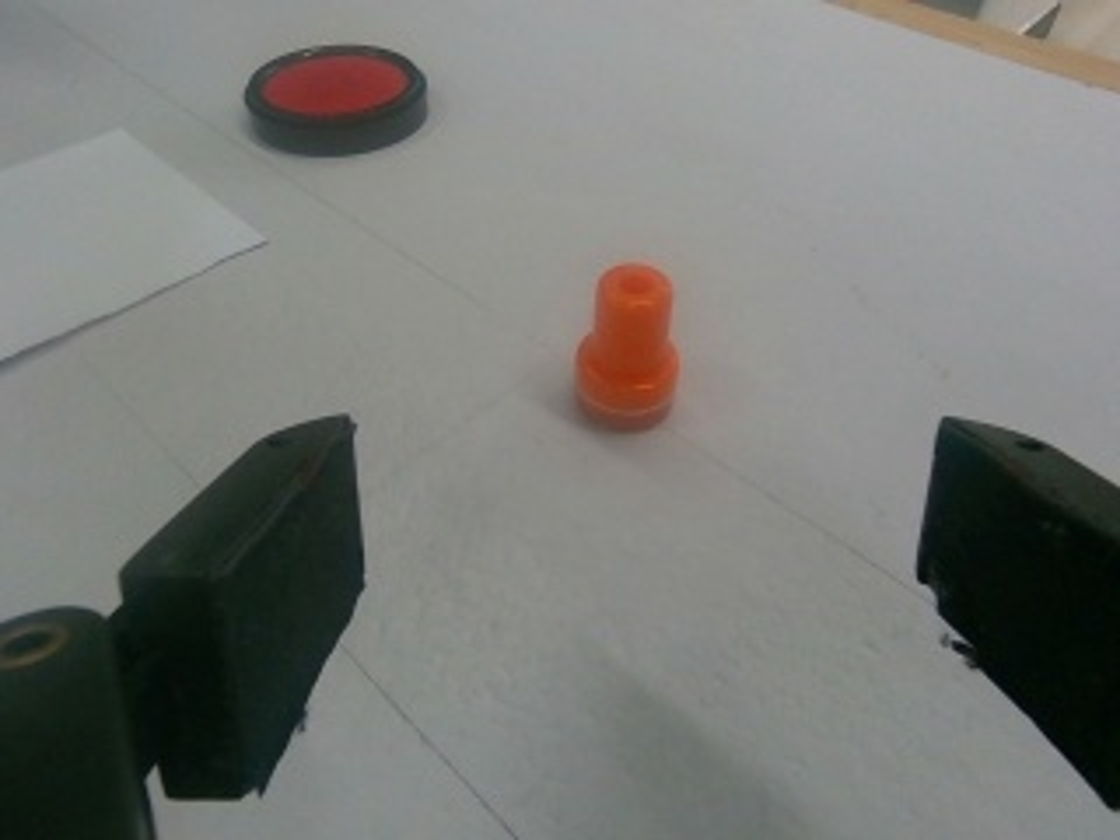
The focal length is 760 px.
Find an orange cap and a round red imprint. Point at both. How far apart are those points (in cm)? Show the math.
Orange cap: at (628, 355), depth ~ 17.7 cm
Round red imprint: at (334, 85), depth ~ 29.3 cm
Difference across the image ~ 15.6 cm
Depth difference = 29.3 - 17.7 = 11.6 cm
Distance = sqrt(difference across the image**2 + depth difference**2) = sqrt(15.6**2 + 11.6**2) = 19.4 cm
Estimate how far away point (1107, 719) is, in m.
0.070
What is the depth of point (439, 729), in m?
0.142
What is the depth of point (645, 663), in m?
0.151
